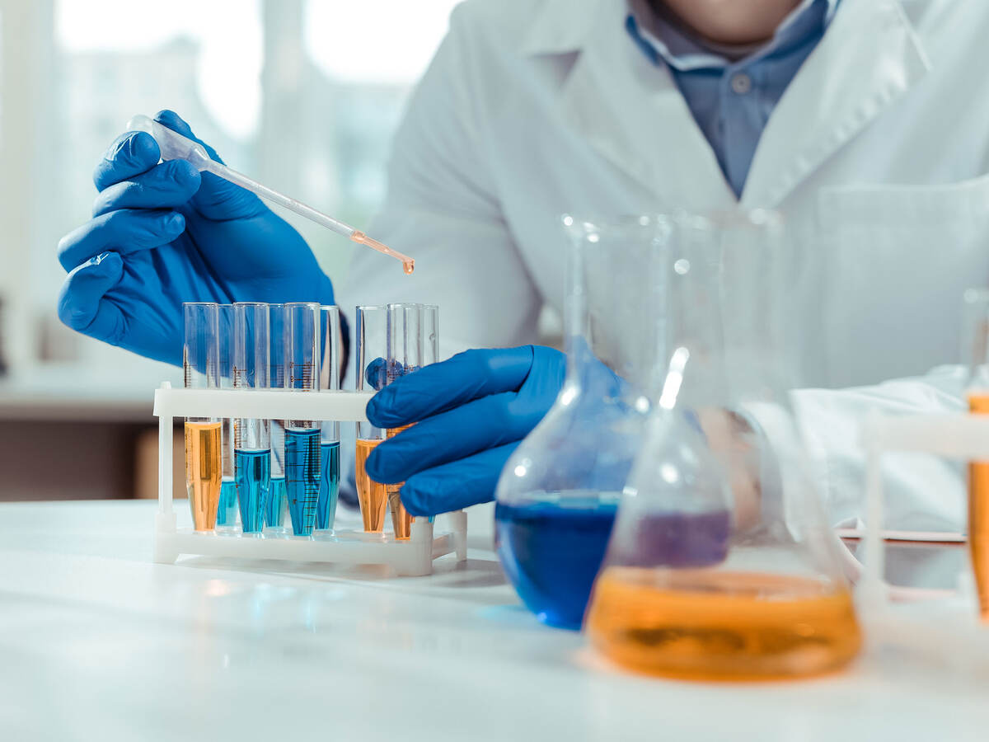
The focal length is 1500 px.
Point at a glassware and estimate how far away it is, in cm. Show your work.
Pixel: (725, 488)
Endpoints: (721, 678), (725, 214)
Span in pixels = sqrt((725 - 721)**2 + (678 - 214)**2) = 464 px
Real span ~ 14.9 cm
Depth = focal length * real span / span in pixels = 1500 * 14.9 / 464 = 48.2 cm
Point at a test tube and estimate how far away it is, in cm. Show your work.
Pixel: (396, 369)
Endpoints: (396, 537), (405, 303)
Span in pixels = sqrt((405 - 396)**2 + (537 - 303)**2) = 234 px
Real span ~ 9.8 cm
Depth = focal length * real span / span in pixels = 1500 * 9.8 / 234 = 62.8 cm
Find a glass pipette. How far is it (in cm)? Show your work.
Pixel: (217, 169)
Endpoints: (128, 122), (414, 266)
Span in pixels = sqrt((414 - 128)**2 + (266 - 122)**2) = 320 px
Real span ~ 15.4 cm
Depth = focal length * real span / span in pixels = 1500 * 15.4 / 320 = 72.2 cm
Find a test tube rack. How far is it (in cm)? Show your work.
Pixel: (283, 542)
Endpoints: (159, 439), (461, 560)
Span in pixels = sqrt((461 - 159)**2 + (560 - 439)**2) = 325 px
Real span ~ 13.5 cm
Depth = focal length * real span / span in pixels = 1500 * 13.5 / 325 = 62.3 cm
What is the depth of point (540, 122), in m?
1.035
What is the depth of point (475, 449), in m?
0.640
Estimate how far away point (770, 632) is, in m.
0.457
